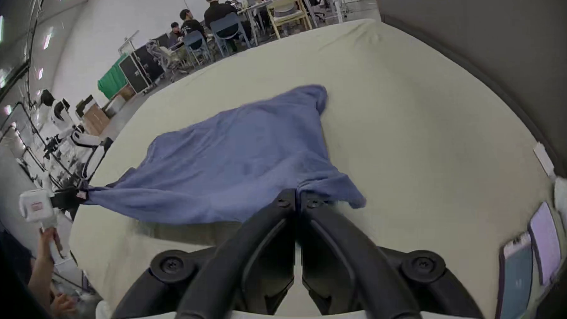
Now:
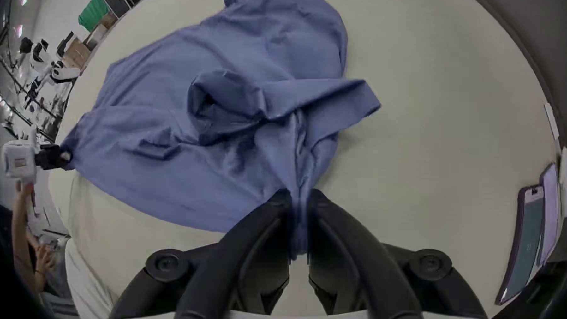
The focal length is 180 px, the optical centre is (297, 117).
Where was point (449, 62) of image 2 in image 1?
[431, 164]
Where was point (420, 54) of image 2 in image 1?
[407, 167]
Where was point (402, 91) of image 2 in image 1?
[391, 205]
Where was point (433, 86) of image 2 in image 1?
[416, 194]
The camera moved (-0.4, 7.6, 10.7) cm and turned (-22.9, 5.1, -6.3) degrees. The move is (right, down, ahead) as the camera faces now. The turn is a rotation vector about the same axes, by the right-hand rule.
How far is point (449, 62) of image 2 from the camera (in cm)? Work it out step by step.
Same point in image 1: (431, 164)
Lens distortion: too large to triangulate
Depth ≈ 18.5 cm
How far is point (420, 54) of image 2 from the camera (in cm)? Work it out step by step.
Same point in image 1: (407, 167)
Lens distortion: too large to triangulate
Depth ≈ 19.7 cm
